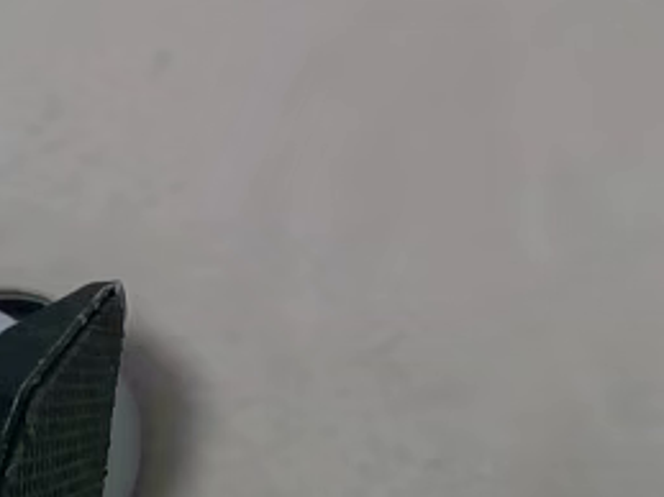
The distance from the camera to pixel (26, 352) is 89 mm.
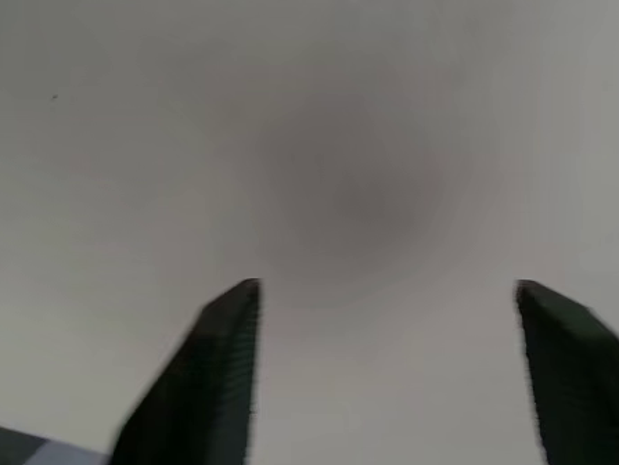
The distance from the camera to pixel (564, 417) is 81 mm.
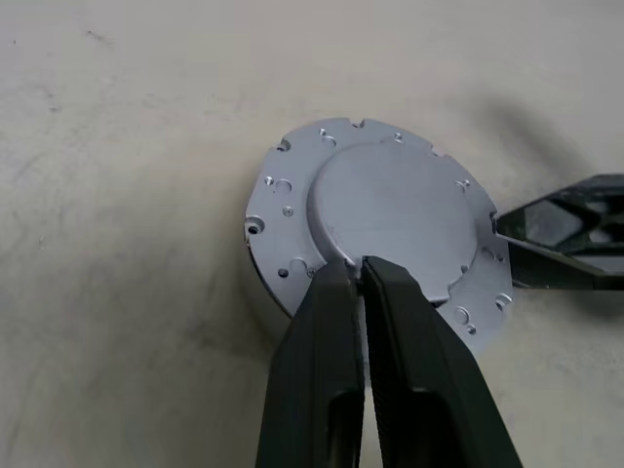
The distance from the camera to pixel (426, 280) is 107 mm.
